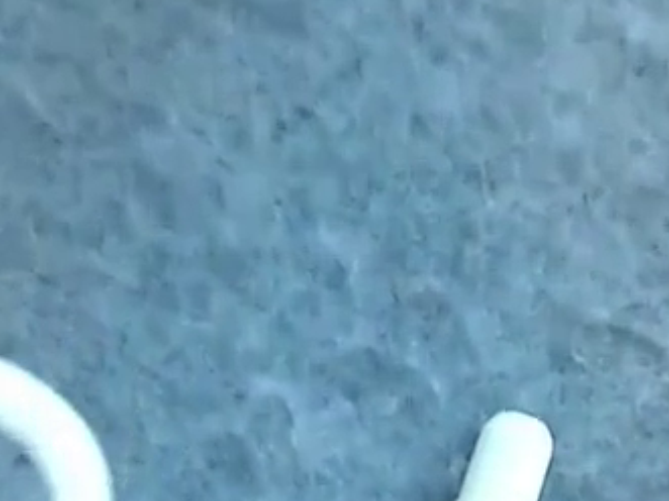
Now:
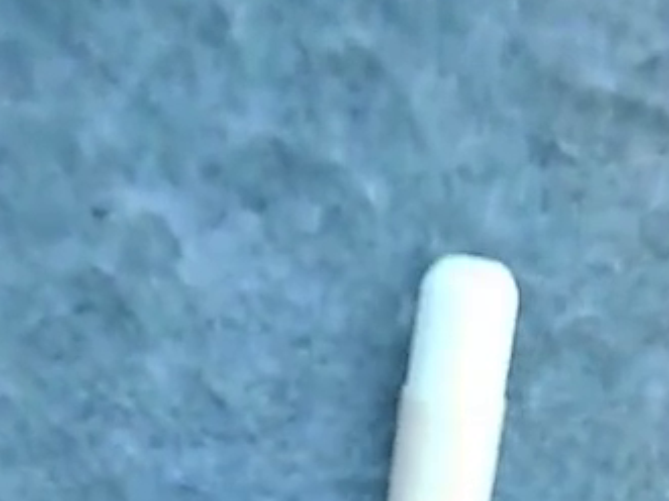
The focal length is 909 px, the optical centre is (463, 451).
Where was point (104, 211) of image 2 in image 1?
[242, 394]
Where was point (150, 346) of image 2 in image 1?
[261, 492]
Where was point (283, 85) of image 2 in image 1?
[379, 315]
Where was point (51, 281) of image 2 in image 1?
[195, 443]
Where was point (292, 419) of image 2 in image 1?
out of view
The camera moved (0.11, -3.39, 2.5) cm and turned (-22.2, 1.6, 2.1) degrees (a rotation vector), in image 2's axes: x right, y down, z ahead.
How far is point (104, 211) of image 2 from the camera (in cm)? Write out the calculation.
Same point in image 1: (242, 394)
Lens distortion: small
With the camera's turn undone = (242, 394) rotated by (22.2, -1.6, -2.1) degrees = (180, 20)
Parallax in y = 20 - 211 = -191 px
Pixels from centre = 20 - 451 = -431 px
Depth = (focal length × move down - pixels from centre × move ahead) / parallax = (909 × (-3.39) - (-431) × 2.5) / (-191) = (-3081.51 - (-1077.5)) / (-191) = -2004.01 / (-191) = 10.5 cm
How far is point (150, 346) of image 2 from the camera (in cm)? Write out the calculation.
Same point in image 1: (261, 492)
Lens distortion: small
With the camera's turn undone = (261, 492) rotated by (22.2, -1.6, -2.1) degrees = (216, 135)
Parallax in y = 135 - 346 = -211 px
Pixels from centre = 135 - 451 = -316 px
Depth = (focal length × move down - pixels from centre × move ahead) / parallax = (909 × (-3.39) - (-316) × 2.5) / (-211) = (-3081.51 - (-790)) / (-211) = -2291.51 / (-211) = 10.9 cm
